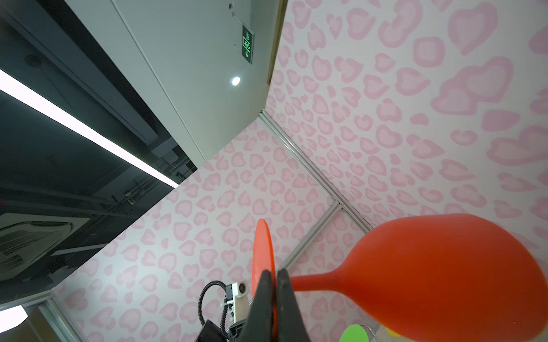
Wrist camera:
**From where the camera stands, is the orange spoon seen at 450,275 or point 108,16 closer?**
The orange spoon seen at 450,275.

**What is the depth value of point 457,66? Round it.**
13 in.

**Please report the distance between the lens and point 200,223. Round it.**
32 in.

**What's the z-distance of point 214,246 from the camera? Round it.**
31 in.

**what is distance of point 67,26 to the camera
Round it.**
56 in.

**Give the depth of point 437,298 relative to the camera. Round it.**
4 in.

